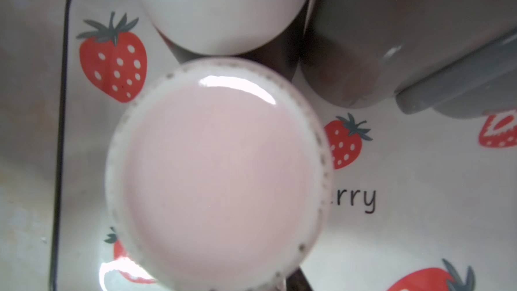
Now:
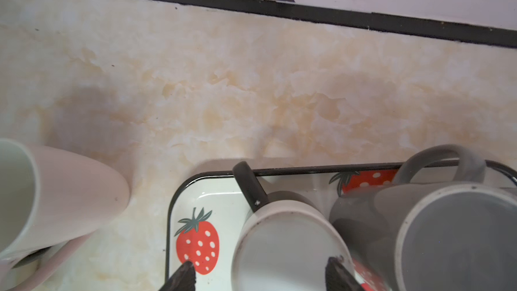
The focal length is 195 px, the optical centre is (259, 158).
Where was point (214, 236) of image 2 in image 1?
[140, 54]
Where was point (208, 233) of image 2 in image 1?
[131, 49]
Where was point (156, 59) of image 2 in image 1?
out of view
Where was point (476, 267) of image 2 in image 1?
out of view
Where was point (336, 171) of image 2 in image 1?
out of view
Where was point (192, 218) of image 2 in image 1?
[109, 26]
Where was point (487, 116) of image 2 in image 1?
out of view
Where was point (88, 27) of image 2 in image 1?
out of view
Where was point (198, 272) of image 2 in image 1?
[116, 100]
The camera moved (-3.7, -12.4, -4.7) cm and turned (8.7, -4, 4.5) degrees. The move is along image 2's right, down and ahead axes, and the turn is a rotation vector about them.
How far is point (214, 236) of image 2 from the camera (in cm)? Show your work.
Match in image 1: (140, 54)
Lens distortion: small, but non-square pixels can throw off triangulation
Depth ≈ 21.4 cm
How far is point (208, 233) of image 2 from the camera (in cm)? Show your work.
Match in image 1: (131, 49)
Lens distortion: small, but non-square pixels can throw off triangulation
Depth ≈ 21.5 cm
